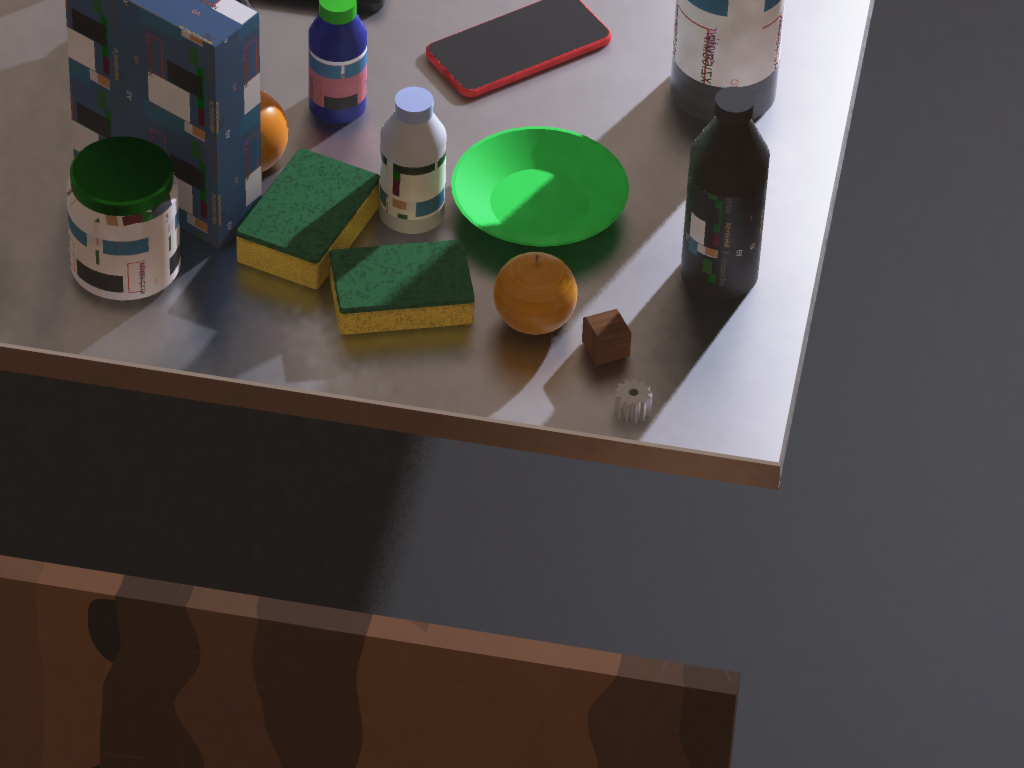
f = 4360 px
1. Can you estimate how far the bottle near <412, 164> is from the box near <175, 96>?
Around 0.19m
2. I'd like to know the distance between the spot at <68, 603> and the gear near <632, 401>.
Around 0.53m
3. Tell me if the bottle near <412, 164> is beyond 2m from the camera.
Yes
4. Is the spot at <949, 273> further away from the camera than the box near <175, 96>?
Yes
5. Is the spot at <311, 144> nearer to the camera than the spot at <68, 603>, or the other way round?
The spot at <68, 603>
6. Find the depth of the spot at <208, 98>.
Around 3.33m
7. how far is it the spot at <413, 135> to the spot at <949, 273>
Around 1.43m
